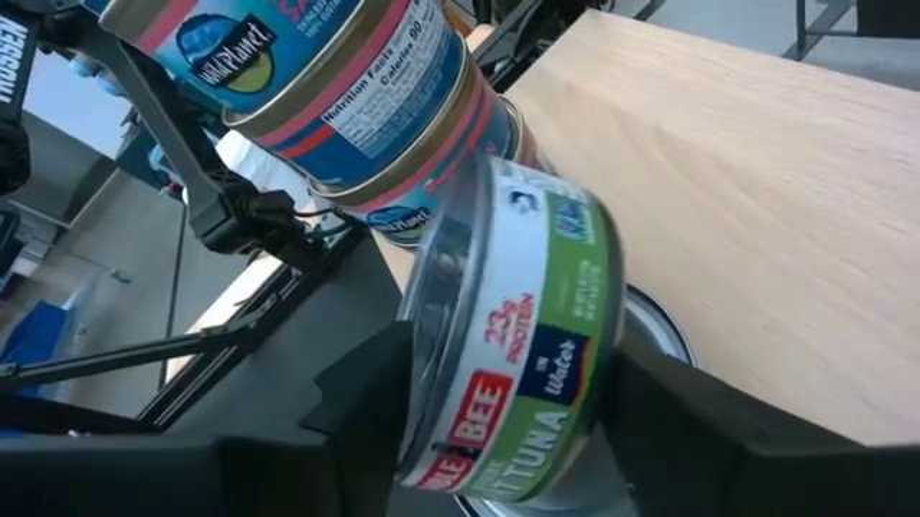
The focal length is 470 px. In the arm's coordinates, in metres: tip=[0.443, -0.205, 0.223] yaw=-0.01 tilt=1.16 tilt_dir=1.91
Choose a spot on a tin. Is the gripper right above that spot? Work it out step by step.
Tin: at (360, 106)
Going straight down, the gripper lands at: (508, 341)
Gap right in the image ≈ -0.024 m
Gap up in the image ≈ 0.070 m
Image right, in the arm's axes = (cos(yaw), sin(yaw)) = (cos(-0.01), sin(-0.01)) = (1.000, -0.010)
Image up, in the arm's axes = (-sin(yaw), cos(yaw)) = (0.010, 1.000)
Move = gap right × image right + gap up × image up = -0.024 × (1.000, -0.010) + 0.070 × (0.010, 1.000) = (-0.023, 0.070) m
New position = tip + move = (0.443, -0.205) + (-0.023, 0.070) = (0.420, -0.135) m
Length of the move = √((-0.023)² + 0.070²) = 0.074 m
Lined up (within 0.02 m)? 0.074 ≥ 0.02, so no
